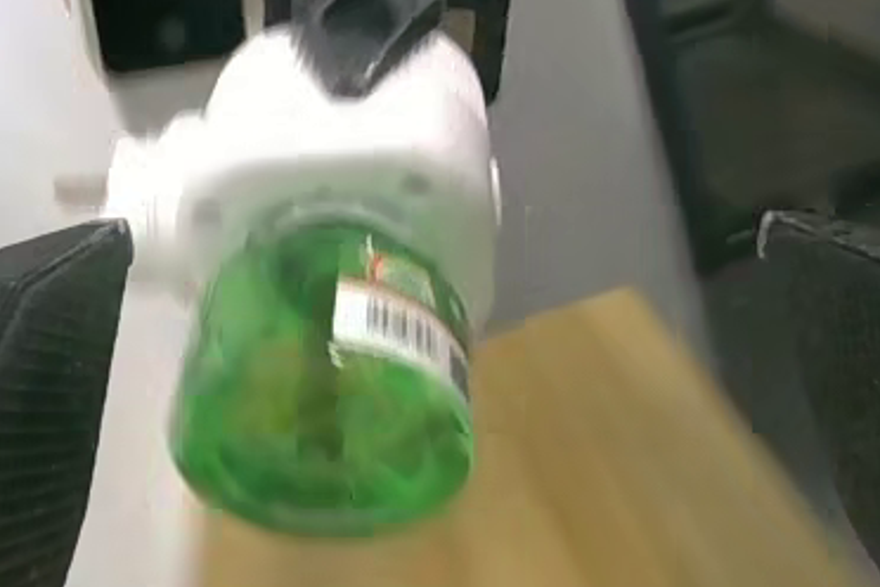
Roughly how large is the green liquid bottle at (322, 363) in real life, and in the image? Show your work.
True span ≈ 4.3 cm
Endpoints: (322, 223), (322, 533)
Apparent span = 533 - 223 = 310 px
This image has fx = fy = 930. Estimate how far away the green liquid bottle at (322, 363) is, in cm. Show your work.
Depth = focal length × true span / apparent span = 930 × 4.3 / 310 = 12.9 cm
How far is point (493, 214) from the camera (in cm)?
15.4
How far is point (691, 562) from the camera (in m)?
0.405
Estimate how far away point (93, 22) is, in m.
0.240
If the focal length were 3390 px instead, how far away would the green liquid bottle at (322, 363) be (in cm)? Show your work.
Depth = focal length × true span / apparent span = 3390 × 4.3 / 310 = 47.0 cm
